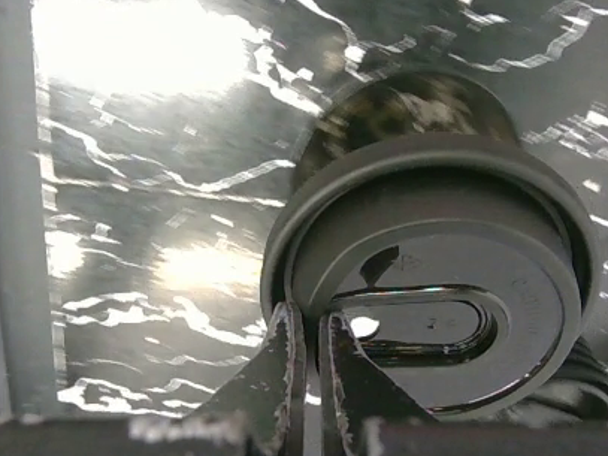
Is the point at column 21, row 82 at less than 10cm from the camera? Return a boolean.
False
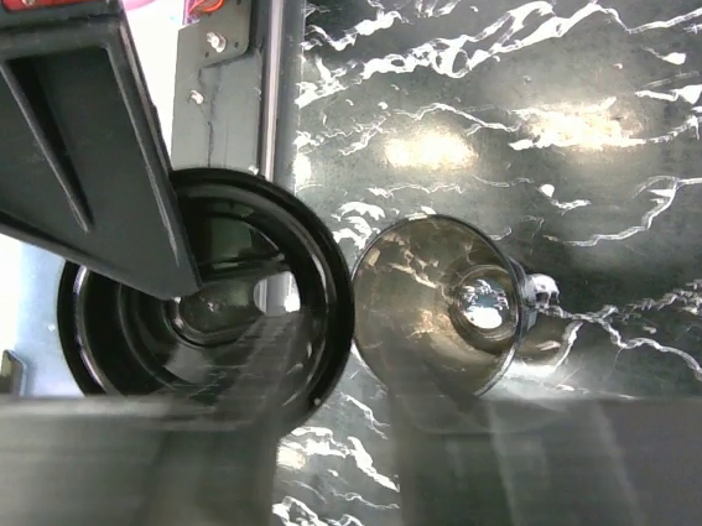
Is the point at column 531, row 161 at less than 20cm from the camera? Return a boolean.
False
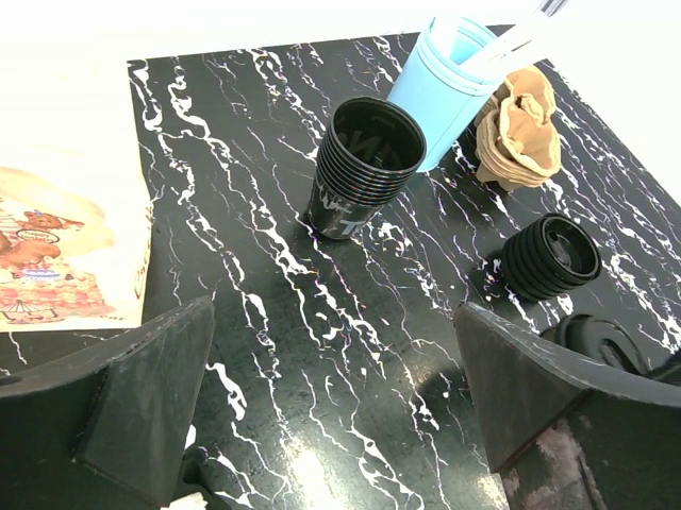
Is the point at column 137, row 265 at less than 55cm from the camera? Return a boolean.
True
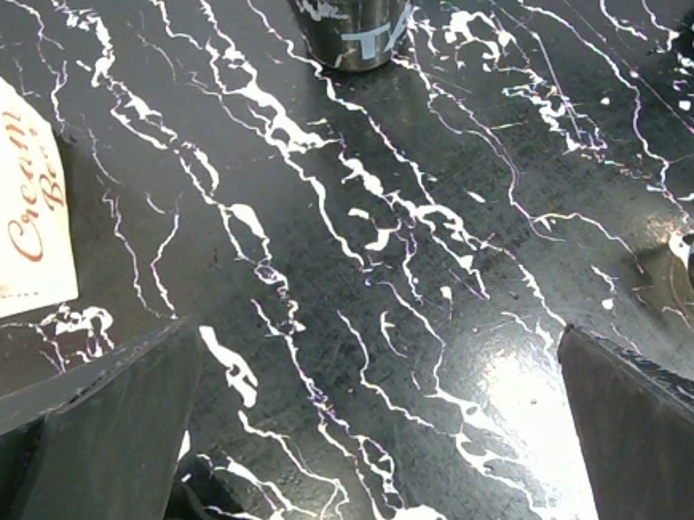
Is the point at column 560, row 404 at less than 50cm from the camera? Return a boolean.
True
